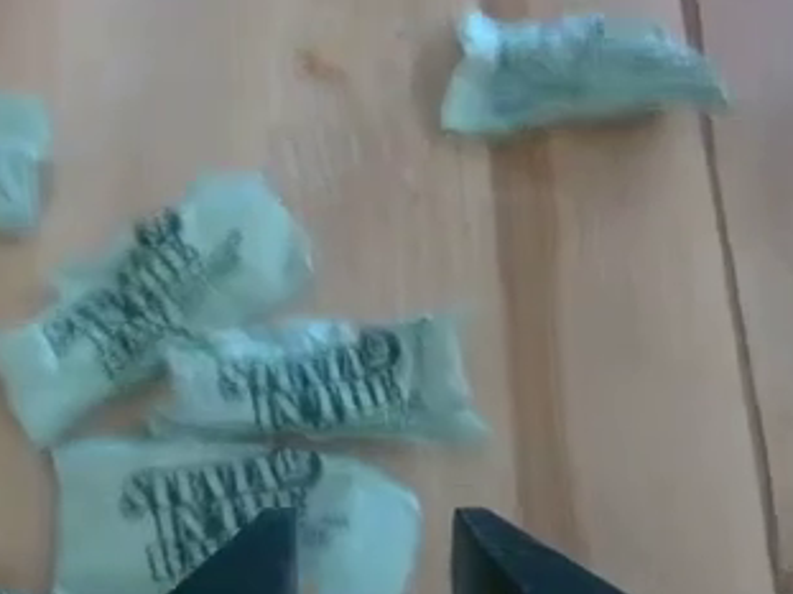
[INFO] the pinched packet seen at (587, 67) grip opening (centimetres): 2
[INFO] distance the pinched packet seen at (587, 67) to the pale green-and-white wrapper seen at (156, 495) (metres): 0.11
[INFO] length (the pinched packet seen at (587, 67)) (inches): 2
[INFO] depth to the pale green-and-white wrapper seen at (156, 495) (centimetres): 14
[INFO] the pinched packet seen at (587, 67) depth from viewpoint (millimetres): 156
